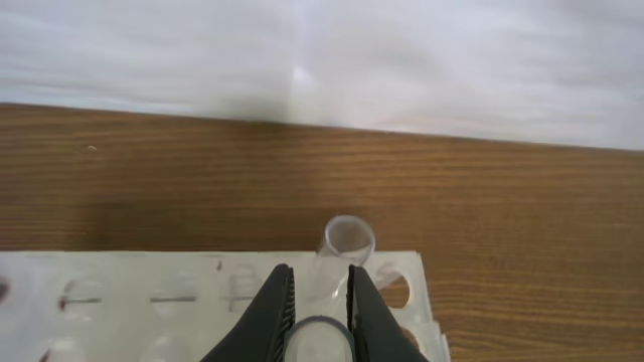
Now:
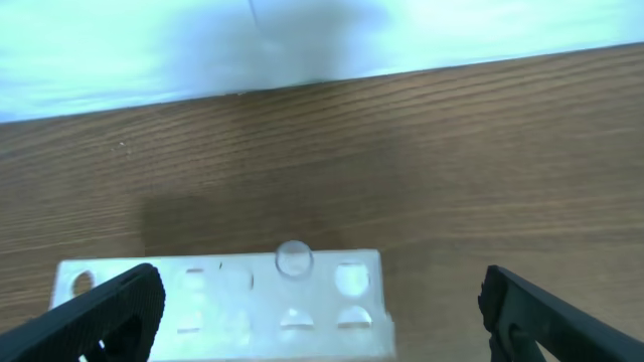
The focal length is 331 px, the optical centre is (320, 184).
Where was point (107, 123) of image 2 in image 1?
[78, 121]
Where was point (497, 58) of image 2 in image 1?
[508, 138]
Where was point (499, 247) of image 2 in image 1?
[524, 335]
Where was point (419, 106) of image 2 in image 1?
[436, 168]
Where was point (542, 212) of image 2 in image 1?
[564, 299]
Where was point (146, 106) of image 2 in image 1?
[134, 112]
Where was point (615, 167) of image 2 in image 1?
[625, 261]
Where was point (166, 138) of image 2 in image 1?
[150, 151]
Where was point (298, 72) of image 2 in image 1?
[318, 110]
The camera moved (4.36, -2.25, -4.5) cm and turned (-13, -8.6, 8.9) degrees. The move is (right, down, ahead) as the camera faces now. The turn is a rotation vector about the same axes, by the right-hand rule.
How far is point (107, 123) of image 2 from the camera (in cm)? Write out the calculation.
In image 1: (78, 121)
Lens distortion: small
Corrected for the turn = (78, 121) rotated by (13, 8.6, -8.9) degrees = (125, 83)
Parallax in y = 83 - 123 = -40 px
Pixels from centre = 83 - 184 = -101 px
Depth = (focal length · move down - pixels from centre · move ahead) / parallax = (331 · (-2.25) - (-101) · (-4.5)) / (-40) = (-744.75 - 454.5) / (-40) = -1199.25 / (-40) = 30.0 cm
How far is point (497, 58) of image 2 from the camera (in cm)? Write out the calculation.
In image 1: (508, 138)
Lens distortion: small
Corrected for the turn = (508, 138) rotated by (13, 8.6, -8.9) degrees = (581, 8)
Parallax in x = 581 - 497 = 84 px
Pixels from centre = 581 - 320 = 261 px
Depth = (focal length · move right - pixels from centre · move ahead) / parallax = (331 · 4.36 - 261 · (-4.5)) / 84 = (1443.16 - (-1174.5)) / 84 = 2617.66 / 84 = 31.2 cm
